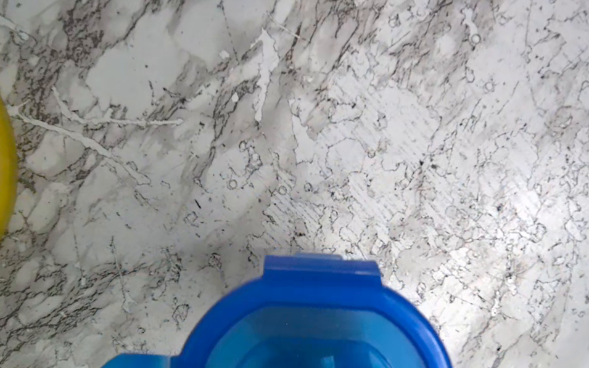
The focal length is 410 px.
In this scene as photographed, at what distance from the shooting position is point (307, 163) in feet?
0.831

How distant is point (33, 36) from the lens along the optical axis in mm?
245

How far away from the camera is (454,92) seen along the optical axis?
0.852ft

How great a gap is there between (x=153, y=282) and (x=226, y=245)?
0.050 meters

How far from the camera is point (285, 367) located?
0.106m

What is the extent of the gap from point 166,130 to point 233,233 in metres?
0.069

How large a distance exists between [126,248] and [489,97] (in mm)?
233

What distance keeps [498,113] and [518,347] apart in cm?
13.7

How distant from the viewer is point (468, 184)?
0.851ft

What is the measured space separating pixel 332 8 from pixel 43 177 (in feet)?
0.630

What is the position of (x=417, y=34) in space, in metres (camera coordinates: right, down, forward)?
(0.070, -0.078, 0.260)

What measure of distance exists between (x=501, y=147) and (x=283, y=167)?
5.15 inches

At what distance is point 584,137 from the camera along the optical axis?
0.868 ft

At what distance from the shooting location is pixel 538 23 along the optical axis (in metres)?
0.264

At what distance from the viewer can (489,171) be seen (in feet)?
0.854

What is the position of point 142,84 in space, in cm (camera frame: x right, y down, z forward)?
(-8.8, -5.2, 24.8)

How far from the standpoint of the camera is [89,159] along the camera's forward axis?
245mm

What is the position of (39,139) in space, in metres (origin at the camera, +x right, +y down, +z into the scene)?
(-0.150, -0.023, 0.243)
